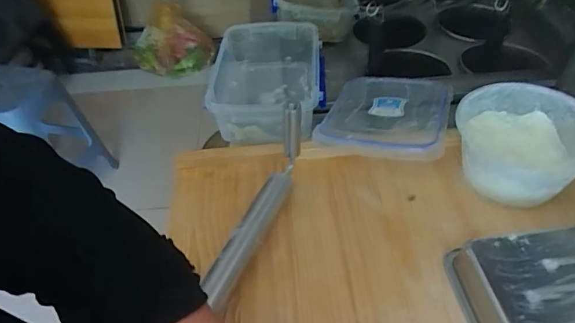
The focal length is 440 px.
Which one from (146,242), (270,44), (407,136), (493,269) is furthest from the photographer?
(270,44)

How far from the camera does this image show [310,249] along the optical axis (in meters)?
0.557

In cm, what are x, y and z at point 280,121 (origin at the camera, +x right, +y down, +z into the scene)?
(-1.1, -6.1, 67.3)

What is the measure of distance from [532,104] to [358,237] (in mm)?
304

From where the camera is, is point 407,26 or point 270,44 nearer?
point 270,44

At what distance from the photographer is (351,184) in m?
0.610

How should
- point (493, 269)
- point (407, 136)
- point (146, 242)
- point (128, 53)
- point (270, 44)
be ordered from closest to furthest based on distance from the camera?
point (146, 242) → point (493, 269) → point (407, 136) → point (270, 44) → point (128, 53)

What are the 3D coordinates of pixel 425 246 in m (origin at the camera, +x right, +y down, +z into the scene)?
(0.165, 0.102, 0.539)

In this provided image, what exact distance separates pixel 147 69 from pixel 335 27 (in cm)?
159.7

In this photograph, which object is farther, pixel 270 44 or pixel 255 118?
pixel 270 44

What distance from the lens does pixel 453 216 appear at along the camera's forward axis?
1.852ft

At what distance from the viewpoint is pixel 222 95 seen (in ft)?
2.500

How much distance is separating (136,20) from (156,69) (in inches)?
11.81

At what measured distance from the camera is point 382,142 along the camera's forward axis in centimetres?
61.7

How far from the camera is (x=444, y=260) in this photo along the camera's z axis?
522 mm

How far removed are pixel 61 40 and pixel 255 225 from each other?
2167mm

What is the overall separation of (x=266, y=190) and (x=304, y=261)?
0.099 m

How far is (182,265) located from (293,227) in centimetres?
22.8

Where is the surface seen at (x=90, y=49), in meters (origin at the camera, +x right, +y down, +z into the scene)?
(-1.074, -0.611, 2.373)

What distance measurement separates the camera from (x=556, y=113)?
59.9 centimetres

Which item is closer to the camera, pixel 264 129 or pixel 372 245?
pixel 372 245

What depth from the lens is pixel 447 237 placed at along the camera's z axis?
0.547 meters

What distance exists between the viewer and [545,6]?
107.9cm
